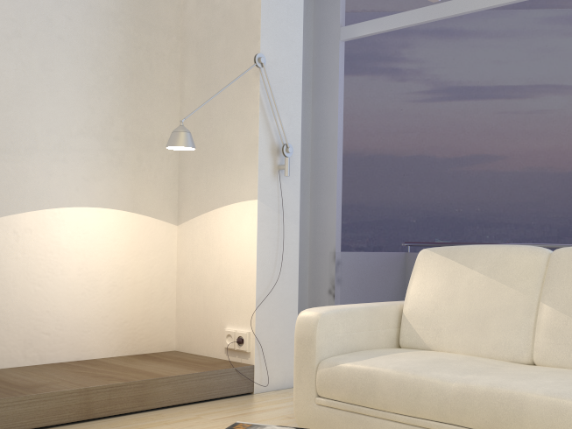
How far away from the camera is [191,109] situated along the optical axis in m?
4.77

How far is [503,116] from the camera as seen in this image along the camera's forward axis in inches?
417

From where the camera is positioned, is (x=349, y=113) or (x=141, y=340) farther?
(x=349, y=113)

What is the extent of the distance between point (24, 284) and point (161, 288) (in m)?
0.92

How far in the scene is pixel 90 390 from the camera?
3.53 m

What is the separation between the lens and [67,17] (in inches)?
169

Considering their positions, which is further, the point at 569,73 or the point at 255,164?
the point at 569,73

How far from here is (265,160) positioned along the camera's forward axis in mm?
4390

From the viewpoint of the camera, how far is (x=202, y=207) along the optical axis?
15.3 feet

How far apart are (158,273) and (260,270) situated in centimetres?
73

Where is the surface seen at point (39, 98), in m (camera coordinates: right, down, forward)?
(-1.33, -0.63, 4.15)

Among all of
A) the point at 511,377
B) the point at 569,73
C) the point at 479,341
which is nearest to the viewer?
the point at 511,377

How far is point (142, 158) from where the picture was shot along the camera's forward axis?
4632 mm

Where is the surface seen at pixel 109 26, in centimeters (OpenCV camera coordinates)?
(-102, -109, 448)

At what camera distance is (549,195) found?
10518 mm

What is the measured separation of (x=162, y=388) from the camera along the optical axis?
3.83 meters

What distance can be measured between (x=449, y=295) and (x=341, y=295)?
3.85 m

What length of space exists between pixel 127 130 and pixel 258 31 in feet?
3.14

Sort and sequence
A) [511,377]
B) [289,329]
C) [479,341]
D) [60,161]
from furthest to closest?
1. [289,329]
2. [60,161]
3. [479,341]
4. [511,377]

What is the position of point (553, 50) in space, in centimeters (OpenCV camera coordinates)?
(351, -216, 1059)

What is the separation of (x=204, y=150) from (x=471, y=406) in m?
2.47

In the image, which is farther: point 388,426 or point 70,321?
point 70,321

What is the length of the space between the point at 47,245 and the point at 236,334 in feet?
3.79
